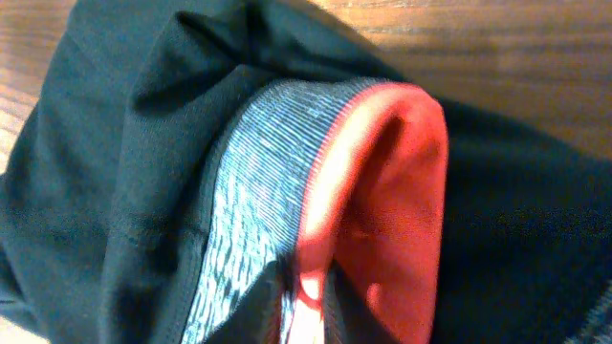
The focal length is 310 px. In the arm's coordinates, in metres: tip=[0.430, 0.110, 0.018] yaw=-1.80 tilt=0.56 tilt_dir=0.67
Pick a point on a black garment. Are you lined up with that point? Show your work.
Black garment: at (163, 63)
Where the gripper would land: (302, 284)
Offset right in the image ≈ -0.059 m
Offset up in the image ≈ 0.072 m
Image right, in the arm's axes = (cos(yaw), sin(yaw)) = (cos(-1.80), sin(-1.80)) = (-0.227, -0.974)
Image up, in the arm's axes = (-sin(yaw), cos(yaw)) = (0.974, -0.227)
Move = offset right · image right + offset up · image up = -0.059 · (-0.227, -0.974) + 0.072 · (0.974, -0.227) = (0.084, 0.041) m
New position = tip + move = (0.430, 0.110) + (0.084, 0.041) = (0.514, 0.151) m
Length of the move = √(0.084² + 0.041²) = 0.093 m
Lined up (within 0.02 m)? 0.093 ≥ 0.02, so no
